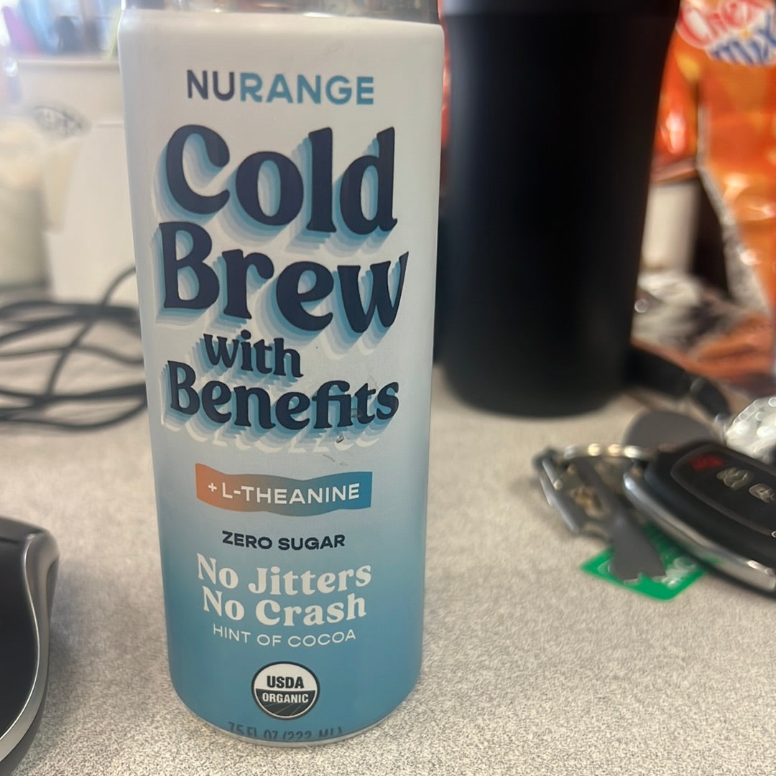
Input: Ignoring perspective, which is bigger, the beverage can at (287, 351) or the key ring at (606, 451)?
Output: beverage can
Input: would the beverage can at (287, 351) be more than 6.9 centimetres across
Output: nope
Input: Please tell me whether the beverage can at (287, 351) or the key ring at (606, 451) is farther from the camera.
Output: key ring
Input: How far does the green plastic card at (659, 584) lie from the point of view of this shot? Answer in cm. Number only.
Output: 30.1
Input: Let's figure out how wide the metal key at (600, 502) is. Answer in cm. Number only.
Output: 2.8
